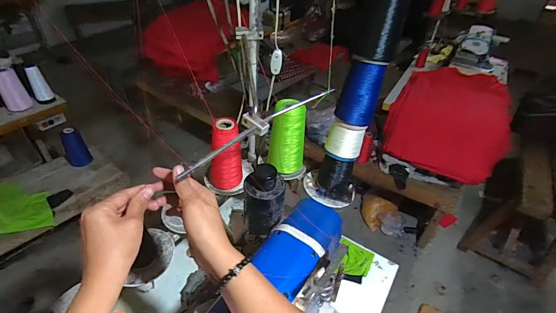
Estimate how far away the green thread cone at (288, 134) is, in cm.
71.7
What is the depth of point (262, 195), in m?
0.509
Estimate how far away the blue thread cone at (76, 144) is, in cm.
139.8
